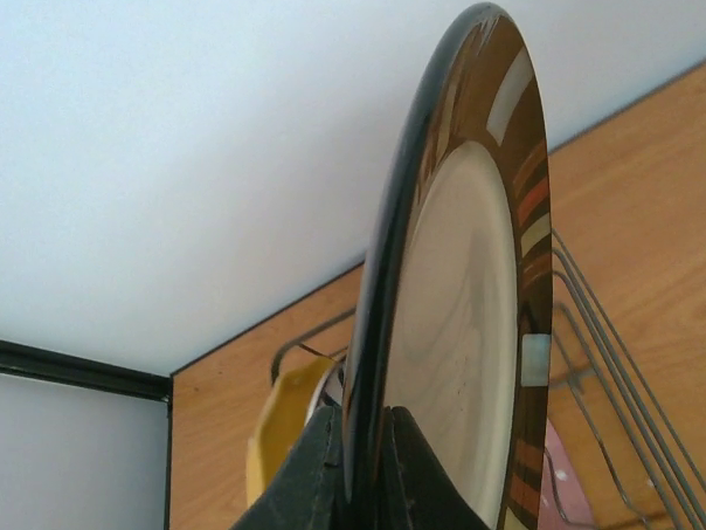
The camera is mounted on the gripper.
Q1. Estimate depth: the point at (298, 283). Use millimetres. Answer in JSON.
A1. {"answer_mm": 564}

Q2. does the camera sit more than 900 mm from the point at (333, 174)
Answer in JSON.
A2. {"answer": false}

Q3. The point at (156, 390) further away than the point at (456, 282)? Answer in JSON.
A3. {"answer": true}

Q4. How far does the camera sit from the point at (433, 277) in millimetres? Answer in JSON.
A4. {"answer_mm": 161}

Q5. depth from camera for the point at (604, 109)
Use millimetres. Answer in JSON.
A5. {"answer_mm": 426}

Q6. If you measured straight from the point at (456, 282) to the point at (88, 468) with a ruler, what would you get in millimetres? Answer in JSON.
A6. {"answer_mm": 617}

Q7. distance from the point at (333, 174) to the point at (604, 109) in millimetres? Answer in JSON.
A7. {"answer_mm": 263}

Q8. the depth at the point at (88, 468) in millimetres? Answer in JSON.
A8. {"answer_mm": 587}

